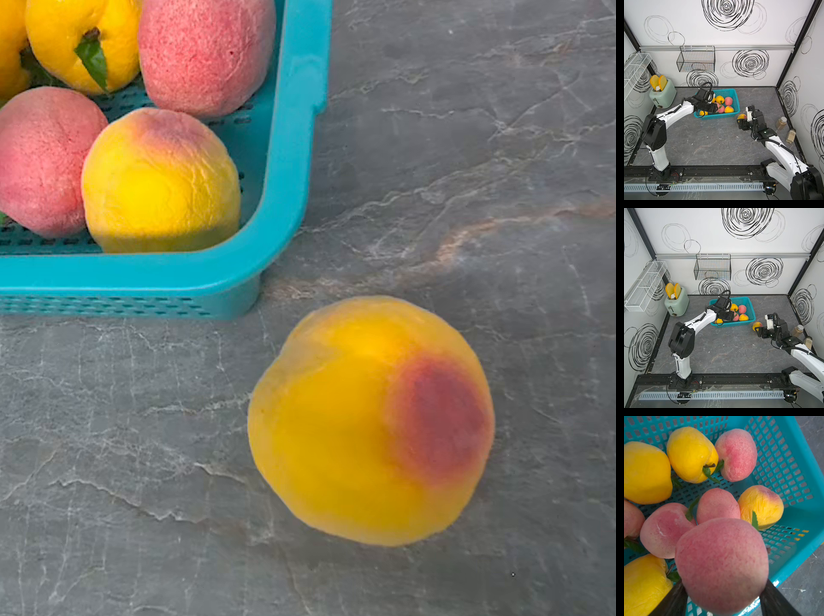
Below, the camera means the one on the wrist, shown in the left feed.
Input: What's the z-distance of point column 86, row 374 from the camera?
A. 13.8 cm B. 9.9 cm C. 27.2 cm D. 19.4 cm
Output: C
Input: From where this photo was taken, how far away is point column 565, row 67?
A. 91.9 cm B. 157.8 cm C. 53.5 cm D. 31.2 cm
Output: D
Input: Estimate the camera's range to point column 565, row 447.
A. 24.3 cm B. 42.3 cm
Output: A
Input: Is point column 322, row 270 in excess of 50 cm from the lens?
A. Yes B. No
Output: B
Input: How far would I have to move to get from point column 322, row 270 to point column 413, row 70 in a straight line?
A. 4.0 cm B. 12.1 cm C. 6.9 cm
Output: B
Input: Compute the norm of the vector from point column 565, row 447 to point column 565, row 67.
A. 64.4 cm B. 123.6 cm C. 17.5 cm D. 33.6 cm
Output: C
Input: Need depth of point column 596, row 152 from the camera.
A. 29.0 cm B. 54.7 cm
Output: A
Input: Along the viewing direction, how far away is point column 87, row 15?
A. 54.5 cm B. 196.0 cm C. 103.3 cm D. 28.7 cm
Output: D
